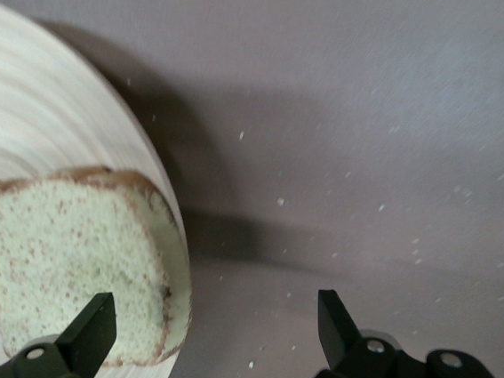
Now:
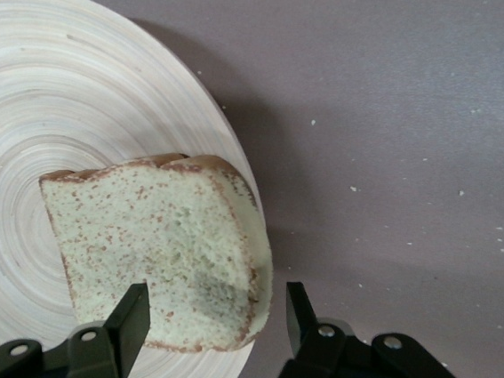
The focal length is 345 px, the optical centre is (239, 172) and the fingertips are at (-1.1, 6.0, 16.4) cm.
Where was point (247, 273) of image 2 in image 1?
[161, 290]
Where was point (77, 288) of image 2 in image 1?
[1, 301]
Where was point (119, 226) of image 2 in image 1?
[41, 239]
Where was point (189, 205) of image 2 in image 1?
[106, 221]
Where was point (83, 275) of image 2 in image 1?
[6, 288]
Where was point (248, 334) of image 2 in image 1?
[164, 350]
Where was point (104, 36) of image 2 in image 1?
[20, 43]
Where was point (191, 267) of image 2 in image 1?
[110, 282]
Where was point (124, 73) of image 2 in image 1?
[43, 82]
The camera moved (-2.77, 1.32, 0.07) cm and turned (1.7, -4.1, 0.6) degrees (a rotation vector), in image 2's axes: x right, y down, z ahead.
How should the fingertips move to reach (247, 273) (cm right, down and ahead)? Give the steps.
Same point in image 1: (161, 290)
Lens distortion: small
With the camera's turn undone = (161, 290) rotated by (-1.7, 4.1, -0.6) degrees = (187, 301)
Shift in x = 187 - 247 = -60 px
Pixels from centre = 187 - 239 = -52 px
Depth = (focal length * move right - pixels from centre * move ahead) / shift = (345 * (-2.77) - (-52) * 0.07) / (-60) = (-955.65 - (-3.64)) / (-60) = -952.01 / (-60) = 15.9 cm
Right of the camera = (x - centre x) * depth / focal length = (247 - 239) * 15.9 / 345 = 0.4 cm
Down from the camera = (y - centre y) * depth / focal length = (273 - 172) * 15.9 / 345 = 4.7 cm
From the fingertips = (right, down, depth) - fingertips = (0.4, 4.7, 15.9) - (-1.1, 6.0, 16.4) = (1.5, -1.3, -0.5) cm
Between the fingers? maybe
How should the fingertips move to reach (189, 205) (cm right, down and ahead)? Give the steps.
Same point in image 1: (106, 221)
Lens distortion: small
With the camera's turn undone = (106, 221) rotated by (-1.7, 4.1, -0.6) degrees = (134, 231)
Shift in x = 134 - 189 = -55 px
Pixels from centre = 134 - 239 = -105 px
Depth = (focal length * move right - pixels from centre * move ahead) / shift = (345 * (-2.77) - (-105) * 0.07) / (-55) = (-955.65 - (-7.35)) / (-55) = -948.3 / (-55) = 17.2 cm
Right of the camera = (x - centre x) * depth / focal length = (189 - 239) * 17.2 / 345 = -2.5 cm
Down from the camera = (y - centre y) * depth / focal length = (205 - 172) * 17.2 / 345 = 1.6 cm
From the fingertips = (right, down, depth) - fingertips = (-2.5, 1.6, 17.2) - (-1.1, 6.0, 16.4) = (-1.4, -4.4, 0.8) cm
Between the fingers? no
